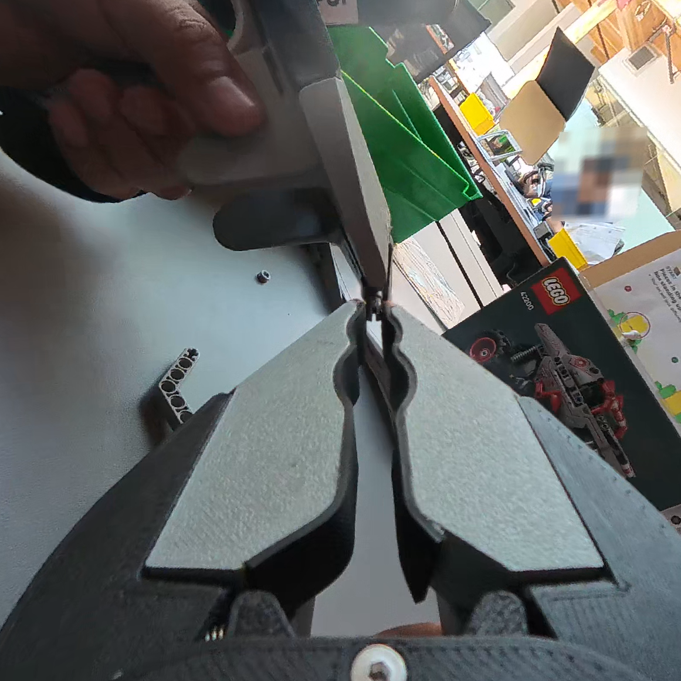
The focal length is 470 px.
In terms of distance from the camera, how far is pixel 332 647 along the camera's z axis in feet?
0.170

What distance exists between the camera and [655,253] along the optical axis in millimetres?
489

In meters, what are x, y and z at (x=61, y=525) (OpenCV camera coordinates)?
(-0.087, 0.058, 0.155)

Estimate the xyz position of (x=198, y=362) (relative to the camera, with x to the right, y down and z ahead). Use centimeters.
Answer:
(-6.6, 1.0, 23.1)

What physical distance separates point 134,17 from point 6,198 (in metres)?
0.096

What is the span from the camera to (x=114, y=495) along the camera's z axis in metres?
0.077

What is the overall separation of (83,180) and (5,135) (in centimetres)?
2.8

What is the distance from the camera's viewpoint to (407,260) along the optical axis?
0.523 metres

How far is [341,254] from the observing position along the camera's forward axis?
1.309ft

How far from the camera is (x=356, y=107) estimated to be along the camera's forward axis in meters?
0.335

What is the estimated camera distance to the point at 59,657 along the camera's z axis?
57 millimetres

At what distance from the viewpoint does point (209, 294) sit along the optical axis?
26.4 cm

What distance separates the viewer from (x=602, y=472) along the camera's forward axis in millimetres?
75

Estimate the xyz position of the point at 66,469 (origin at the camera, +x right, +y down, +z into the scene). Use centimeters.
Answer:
(-9.1, 4.3, 16.5)
